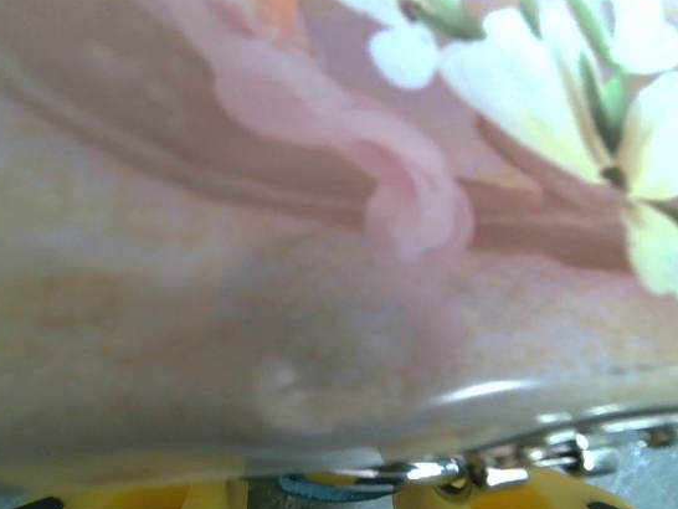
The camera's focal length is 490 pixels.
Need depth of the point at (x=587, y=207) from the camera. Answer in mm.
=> 37 mm
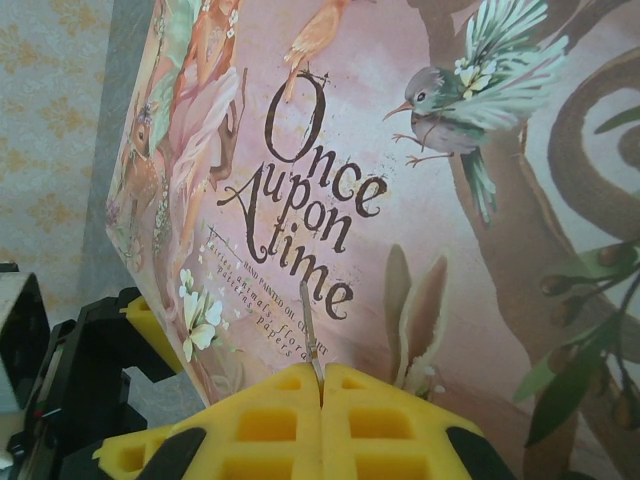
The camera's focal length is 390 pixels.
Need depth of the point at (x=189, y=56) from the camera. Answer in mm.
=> 165 mm
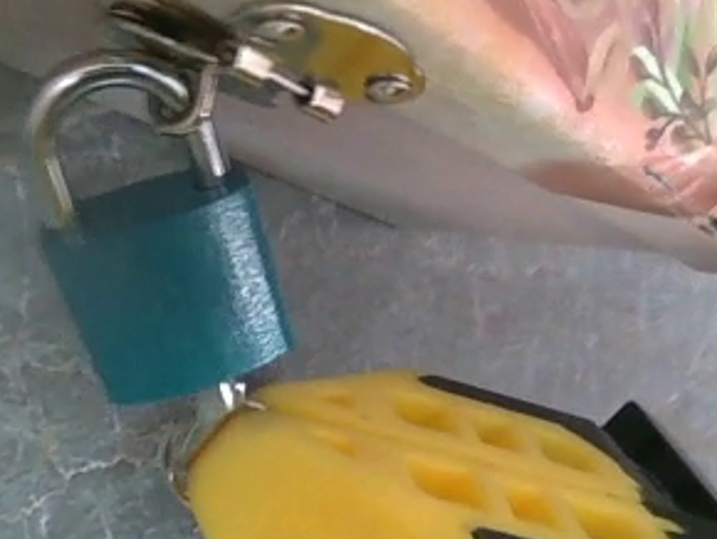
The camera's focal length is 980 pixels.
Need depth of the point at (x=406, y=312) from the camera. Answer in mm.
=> 228 mm
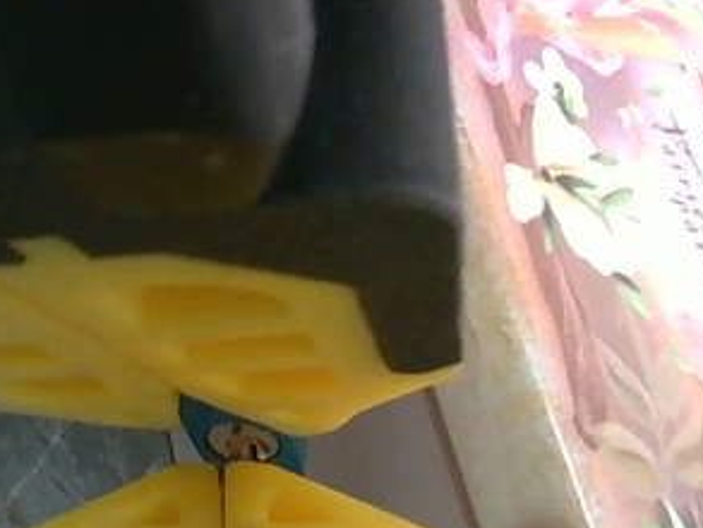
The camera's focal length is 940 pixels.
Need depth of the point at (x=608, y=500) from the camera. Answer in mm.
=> 112 mm
